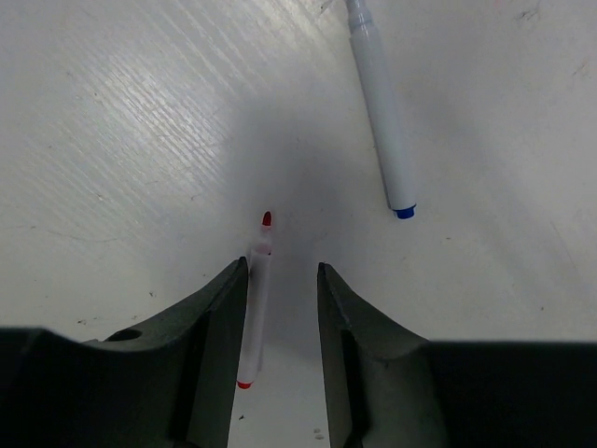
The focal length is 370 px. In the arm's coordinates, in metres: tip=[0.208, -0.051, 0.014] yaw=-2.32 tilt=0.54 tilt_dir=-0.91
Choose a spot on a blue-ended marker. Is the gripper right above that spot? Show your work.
Blue-ended marker: pixel (393, 153)
Going straight down, the gripper lands at: (281, 258)
Gap right in the image ≈ 0.043 m
Gap up in the image ≈ 0.046 m
Image right, in the arm's axes = (cos(yaw), sin(yaw)) = (cos(-2.32), sin(-2.32)) = (-0.681, -0.732)
Image up, in the arm's axes = (-sin(yaw), cos(yaw)) = (0.732, -0.681)
Move = gap right * image right + gap up * image up = 0.043 * (-0.681, -0.732) + 0.046 * (0.732, -0.681) = (0.004, -0.063) m
New position = tip + move = (0.208, -0.051) + (0.004, -0.063) = (0.212, -0.114) m
Length of the move = sqrt(0.004^2 + (-0.063)^2) = 0.063 m
Lined up (within 0.02 m)? 0.063 >= 0.02, so no
